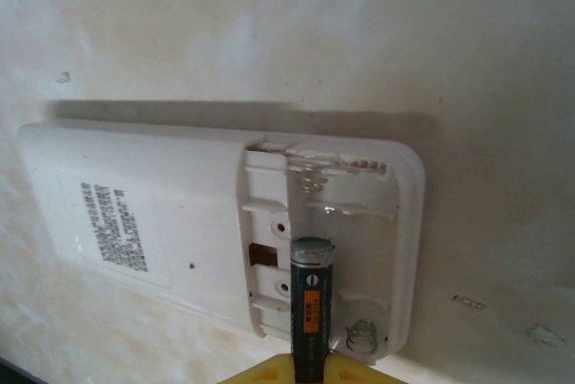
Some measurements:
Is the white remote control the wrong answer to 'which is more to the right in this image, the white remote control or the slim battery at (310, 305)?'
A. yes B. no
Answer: A
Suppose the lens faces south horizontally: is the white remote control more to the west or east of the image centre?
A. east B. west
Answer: A
